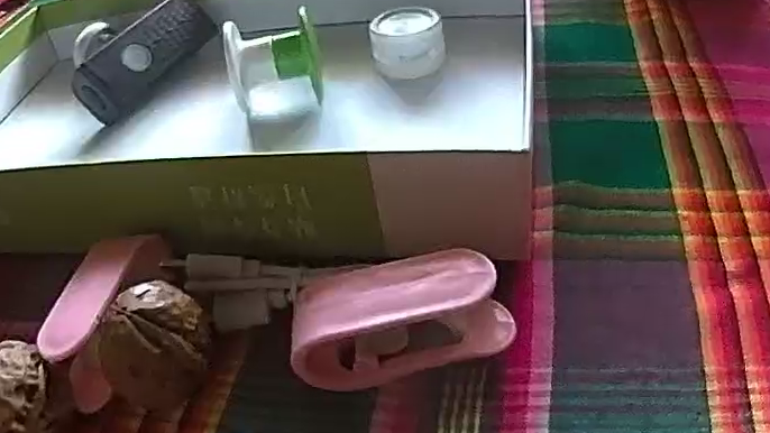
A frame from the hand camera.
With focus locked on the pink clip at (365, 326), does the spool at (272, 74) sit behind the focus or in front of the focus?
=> behind the focus
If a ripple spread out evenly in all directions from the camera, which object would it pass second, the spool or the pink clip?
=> the spool
